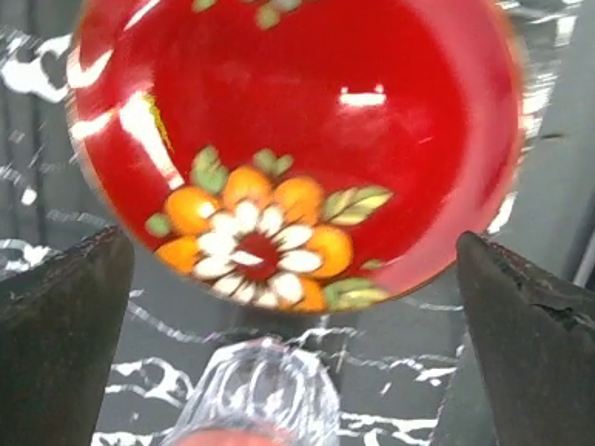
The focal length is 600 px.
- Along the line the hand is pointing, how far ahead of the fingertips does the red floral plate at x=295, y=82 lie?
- Something like 78 mm.
